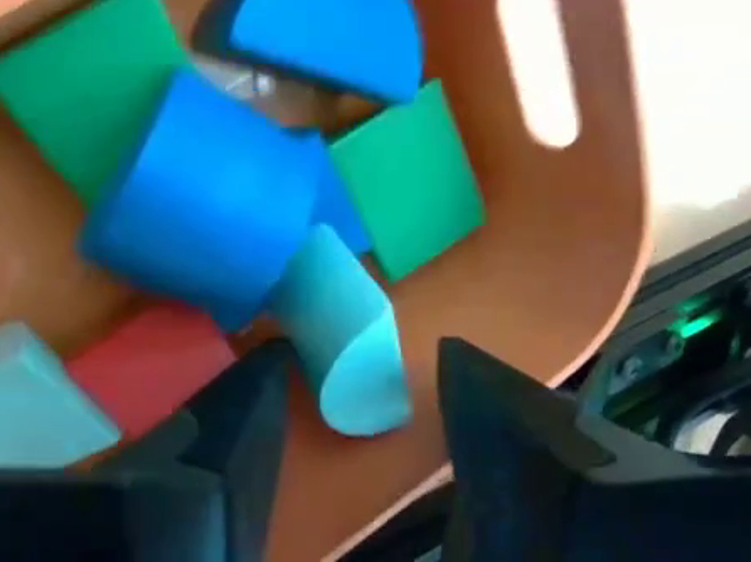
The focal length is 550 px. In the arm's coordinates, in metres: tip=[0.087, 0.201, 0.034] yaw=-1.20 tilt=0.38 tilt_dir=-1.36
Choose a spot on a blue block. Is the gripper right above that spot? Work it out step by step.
Blue block: pixel (330, 307)
Where the gripper would land: (361, 354)
Offset right in the image ≈ -0.008 m
Offset up in the image ≈ 0.014 m
Image right, in the arm's axes = (cos(yaw), sin(yaw)) = (cos(-1.20), sin(-1.20)) = (0.362, -0.932)
Image up, in the arm's axes = (-sin(yaw), cos(yaw)) = (0.932, 0.362)
Move = offset right * image right + offset up * image up = -0.008 * (0.362, -0.932) + 0.014 * (0.932, 0.362) = (0.010, 0.013) m
New position = tip + move = (0.087, 0.201) + (0.010, 0.013) = (0.097, 0.214) m
Distance to move = sqrt(0.010^2 + 0.013^2) = 0.016 m
Lined up (within 0.02 m)? 0.016 < 0.02, so yes
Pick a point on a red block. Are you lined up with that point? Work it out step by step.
Red block: pixel (143, 369)
Where the gripper would land: (361, 354)
Offset right in the image ≈ -0.040 m
Offset up in the image ≈ -0.005 m
Image right, in the arm's axes = (cos(yaw), sin(yaw)) = (cos(-1.20), sin(-1.20)) = (0.362, -0.932)
Image up, in the arm's axes = (-sin(yaw), cos(yaw)) = (0.932, 0.362)
Move = offset right * image right + offset up * image up = -0.040 * (0.362, -0.932) + (-0.005) * (0.932, 0.362) = (-0.019, 0.035) m
New position = tip + move = (0.087, 0.201) + (-0.019, 0.035) = (0.068, 0.236) m
Distance to move = sqrt((-0.019)^2 + 0.035^2) = 0.040 m
Lined up (within 0.02 m)? 0.040 >= 0.02, so no
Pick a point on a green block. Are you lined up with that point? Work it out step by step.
Green block: pixel (79, 81)
Where the gripper would land: (361, 354)
Offset right in the image ≈ -0.044 m
Offset up in the image ≈ 0.052 m
Image right, in the arm's axes = (cos(yaw), sin(yaw)) = (cos(-1.20), sin(-1.20)) = (0.362, -0.932)
Image up, in the arm's axes = (-sin(yaw), cos(yaw)) = (0.932, 0.362)
Move = offset right * image right + offset up * image up = -0.044 * (0.362, -0.932) + 0.052 * (0.932, 0.362) = (0.033, 0.060) m
New position = tip + move = (0.087, 0.201) + (0.033, 0.060) = (0.120, 0.261) m
Distance to move = sqrt(0.033^2 + 0.060^2) = 0.068 m
Lined up (within 0.02 m)? 0.068 >= 0.02, so no
